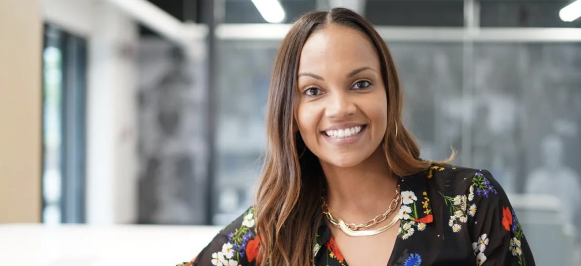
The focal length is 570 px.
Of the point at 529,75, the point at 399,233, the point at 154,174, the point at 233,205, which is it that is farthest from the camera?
the point at 154,174

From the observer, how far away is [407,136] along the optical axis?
56.2 inches

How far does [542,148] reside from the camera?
3625mm

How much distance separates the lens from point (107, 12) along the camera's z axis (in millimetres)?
5059

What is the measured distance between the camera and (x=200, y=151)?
4.96 m

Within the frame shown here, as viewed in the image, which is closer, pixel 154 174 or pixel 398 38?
pixel 398 38

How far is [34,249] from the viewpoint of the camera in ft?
5.48

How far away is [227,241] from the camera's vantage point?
1.46 metres

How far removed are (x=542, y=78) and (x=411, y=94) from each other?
0.83 meters

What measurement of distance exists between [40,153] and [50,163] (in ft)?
7.23

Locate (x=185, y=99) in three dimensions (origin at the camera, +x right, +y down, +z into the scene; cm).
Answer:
(-93, -30, 502)

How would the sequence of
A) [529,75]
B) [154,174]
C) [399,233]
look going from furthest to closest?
[154,174], [529,75], [399,233]

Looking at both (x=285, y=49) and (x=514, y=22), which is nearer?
(x=285, y=49)

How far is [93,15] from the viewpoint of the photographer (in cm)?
502

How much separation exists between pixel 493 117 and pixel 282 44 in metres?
2.69

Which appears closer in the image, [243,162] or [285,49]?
[285,49]

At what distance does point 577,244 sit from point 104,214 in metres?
3.79

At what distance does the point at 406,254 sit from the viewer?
1.26 m

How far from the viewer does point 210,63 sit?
13.8ft

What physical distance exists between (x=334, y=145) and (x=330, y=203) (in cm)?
22

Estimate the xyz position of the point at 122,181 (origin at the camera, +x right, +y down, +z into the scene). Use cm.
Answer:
(-153, 44, 515)

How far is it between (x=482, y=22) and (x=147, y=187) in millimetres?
3198

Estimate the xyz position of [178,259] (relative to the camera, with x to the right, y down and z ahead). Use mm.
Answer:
(-300, 342, 1522)
